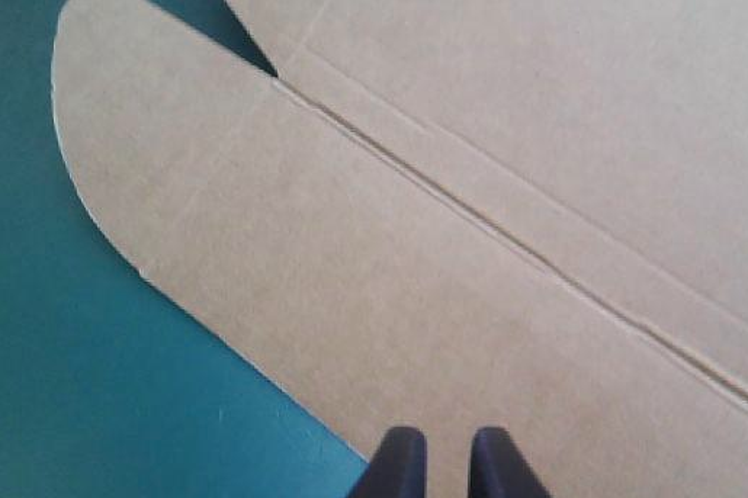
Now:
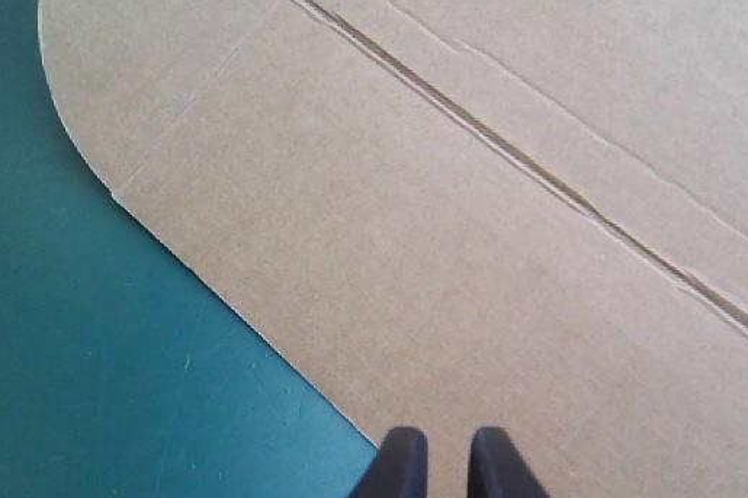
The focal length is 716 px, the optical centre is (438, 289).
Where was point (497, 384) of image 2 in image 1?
[488, 421]
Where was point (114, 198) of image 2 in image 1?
[141, 276]
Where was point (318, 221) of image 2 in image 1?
[323, 282]
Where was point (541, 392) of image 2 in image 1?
[526, 426]
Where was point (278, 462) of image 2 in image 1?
out of view
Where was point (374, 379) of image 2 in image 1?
[382, 425]
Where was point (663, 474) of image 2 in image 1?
[633, 491]
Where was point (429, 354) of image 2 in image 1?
[428, 399]
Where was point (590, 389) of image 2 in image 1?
[569, 421]
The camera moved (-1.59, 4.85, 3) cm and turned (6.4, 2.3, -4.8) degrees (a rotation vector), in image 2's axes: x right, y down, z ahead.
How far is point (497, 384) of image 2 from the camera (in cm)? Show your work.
In image 1: (488, 421)
Lens distortion: small
With the camera's turn undone = (488, 421) rotated by (-6.4, -2.3, 4.8) degrees = (445, 508)
Parallax in y = 508 - 384 = 124 px
Pixels from centre = 508 - 289 = 219 px
Depth = (focal length * move down - pixels from centre * move ahead) / parallax = (716 * 4.85 - 219 * 3) / 124 = (3472.6 - 657) / 124 = 2815.6 / 124 = 22.7 cm
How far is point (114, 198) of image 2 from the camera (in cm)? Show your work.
In image 1: (141, 276)
Lens distortion: small
With the camera's turn undone = (141, 276) rotated by (-6.4, -2.3, 4.8) degrees = (105, 330)
Parallax in y = 330 - 198 = 132 px
Pixels from centre = 330 - 289 = 41 px
Depth = (focal length * move down - pixels from centre * move ahead) / parallax = (716 * 4.85 - 41 * 3) / 132 = (3472.6 - 123) / 132 = 3349.6 / 132 = 25.4 cm
